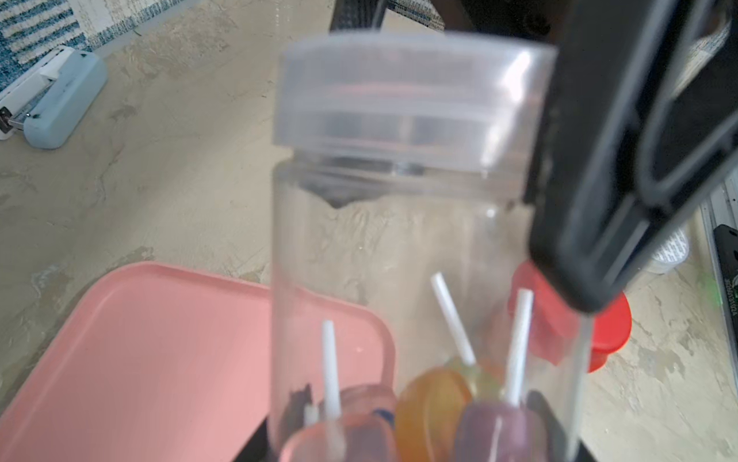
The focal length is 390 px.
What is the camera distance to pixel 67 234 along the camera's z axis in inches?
13.07

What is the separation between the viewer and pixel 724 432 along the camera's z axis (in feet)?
1.012

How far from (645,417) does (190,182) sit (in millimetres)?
434

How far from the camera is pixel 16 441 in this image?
259 mm

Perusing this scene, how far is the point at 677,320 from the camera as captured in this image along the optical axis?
1.175 feet

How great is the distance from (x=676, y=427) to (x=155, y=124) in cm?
53.3

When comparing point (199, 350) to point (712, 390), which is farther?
point (712, 390)

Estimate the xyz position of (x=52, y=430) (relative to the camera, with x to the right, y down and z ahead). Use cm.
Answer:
(-18.1, 10.6, 26.2)

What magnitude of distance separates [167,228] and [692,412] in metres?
0.467

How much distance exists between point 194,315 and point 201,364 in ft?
0.114

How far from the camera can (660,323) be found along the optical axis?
0.354m

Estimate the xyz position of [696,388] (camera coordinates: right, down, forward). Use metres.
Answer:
(0.294, 0.132, 0.325)

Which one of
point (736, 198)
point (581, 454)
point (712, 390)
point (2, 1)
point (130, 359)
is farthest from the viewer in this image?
point (736, 198)

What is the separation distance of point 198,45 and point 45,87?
6.12 inches

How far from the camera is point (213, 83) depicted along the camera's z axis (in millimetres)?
439

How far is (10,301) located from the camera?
11.97 inches

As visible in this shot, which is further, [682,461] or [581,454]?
[682,461]

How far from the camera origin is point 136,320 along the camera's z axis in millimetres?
300

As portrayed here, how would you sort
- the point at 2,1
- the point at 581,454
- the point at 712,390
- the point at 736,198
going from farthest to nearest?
the point at 736,198 → the point at 2,1 → the point at 712,390 → the point at 581,454

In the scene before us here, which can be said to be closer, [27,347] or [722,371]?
[27,347]

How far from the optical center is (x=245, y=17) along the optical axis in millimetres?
512

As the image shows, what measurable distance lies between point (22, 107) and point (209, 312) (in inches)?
9.35

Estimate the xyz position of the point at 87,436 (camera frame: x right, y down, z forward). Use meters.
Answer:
(-0.164, 0.112, 0.264)
